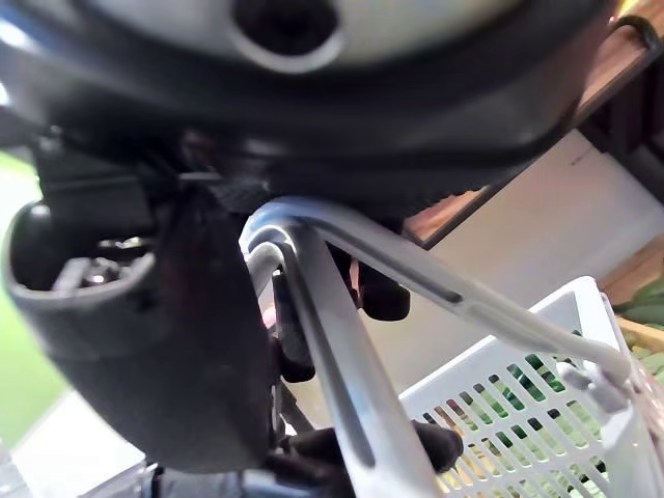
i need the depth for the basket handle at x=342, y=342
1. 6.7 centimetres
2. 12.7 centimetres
1.

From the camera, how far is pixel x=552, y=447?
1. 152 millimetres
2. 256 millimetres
2.

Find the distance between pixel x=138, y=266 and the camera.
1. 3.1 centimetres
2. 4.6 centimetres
2.

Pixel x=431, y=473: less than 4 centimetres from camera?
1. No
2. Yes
1.

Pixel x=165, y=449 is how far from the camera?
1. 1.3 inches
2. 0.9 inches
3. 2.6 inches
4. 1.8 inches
3.

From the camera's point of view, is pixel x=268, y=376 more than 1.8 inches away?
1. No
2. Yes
2.

